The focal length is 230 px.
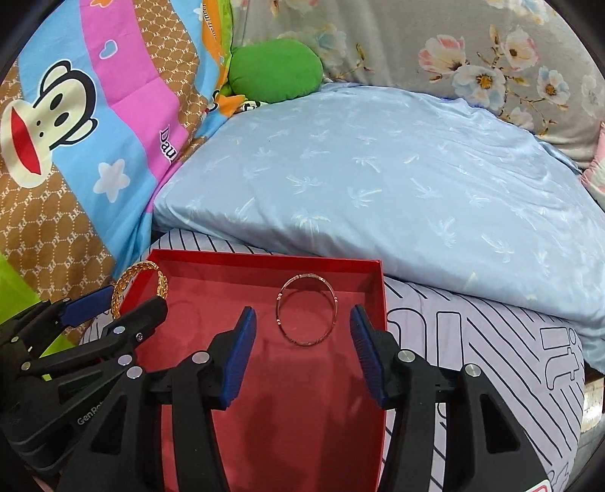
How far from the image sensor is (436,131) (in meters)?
0.423

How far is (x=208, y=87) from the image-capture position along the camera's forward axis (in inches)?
16.48

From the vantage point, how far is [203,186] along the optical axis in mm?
316

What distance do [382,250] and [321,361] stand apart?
0.390ft

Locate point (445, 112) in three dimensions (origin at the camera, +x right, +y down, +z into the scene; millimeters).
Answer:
(442, -444, 531)

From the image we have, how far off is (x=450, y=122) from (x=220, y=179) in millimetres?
619

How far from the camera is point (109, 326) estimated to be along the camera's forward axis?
0.083 m

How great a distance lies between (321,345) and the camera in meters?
0.192

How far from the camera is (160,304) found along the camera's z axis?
0.128 metres

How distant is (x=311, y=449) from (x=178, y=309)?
19.2cm

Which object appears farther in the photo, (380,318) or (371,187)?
(371,187)

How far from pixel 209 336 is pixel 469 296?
0.880 ft

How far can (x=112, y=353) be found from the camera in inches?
2.79

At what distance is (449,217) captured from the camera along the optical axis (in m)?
0.239

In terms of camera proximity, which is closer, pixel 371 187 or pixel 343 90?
pixel 371 187

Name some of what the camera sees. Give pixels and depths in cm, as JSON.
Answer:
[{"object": "striped sheet", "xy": [473, 341], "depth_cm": 17.0}]

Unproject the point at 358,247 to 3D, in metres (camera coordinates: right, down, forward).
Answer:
(0.054, -0.007, 0.226)

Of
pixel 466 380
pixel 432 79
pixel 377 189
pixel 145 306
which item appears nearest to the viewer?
pixel 466 380
